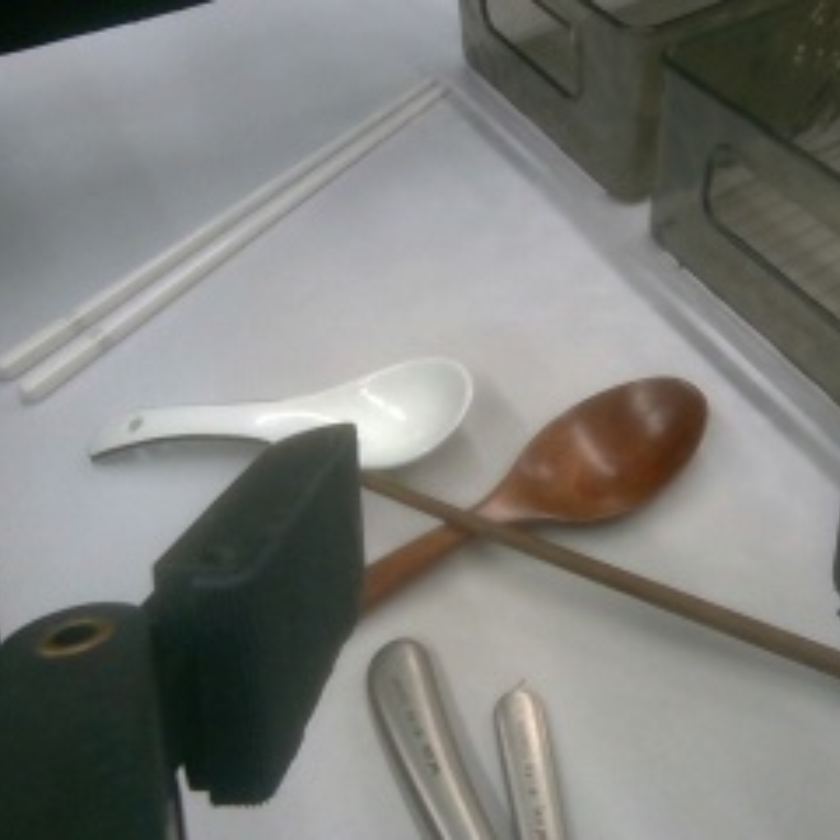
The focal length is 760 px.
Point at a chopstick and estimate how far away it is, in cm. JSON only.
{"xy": [106, 316], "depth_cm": 30.3}
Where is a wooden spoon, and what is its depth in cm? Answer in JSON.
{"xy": [607, 456], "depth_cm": 22.9}
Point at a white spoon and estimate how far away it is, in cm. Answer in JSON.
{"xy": [404, 404], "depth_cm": 25.1}
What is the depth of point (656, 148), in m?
0.308
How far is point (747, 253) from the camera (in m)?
0.261
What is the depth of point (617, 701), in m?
0.204
